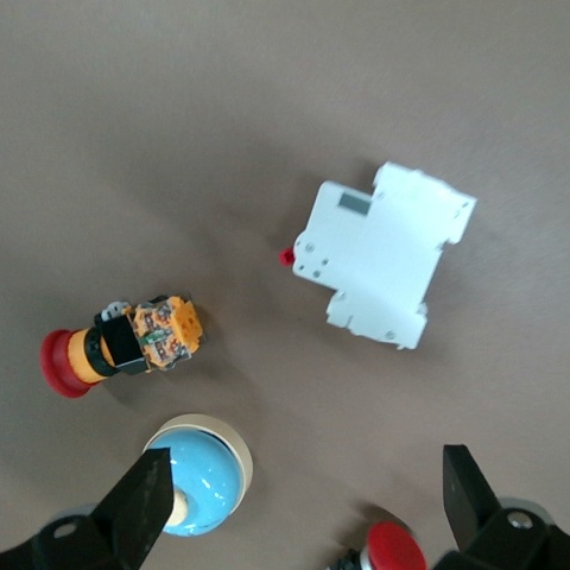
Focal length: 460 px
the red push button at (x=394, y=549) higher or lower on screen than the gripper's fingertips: lower
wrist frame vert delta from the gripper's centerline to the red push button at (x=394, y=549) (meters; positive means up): -0.089
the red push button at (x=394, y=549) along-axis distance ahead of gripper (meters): 0.070
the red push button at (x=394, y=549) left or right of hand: right
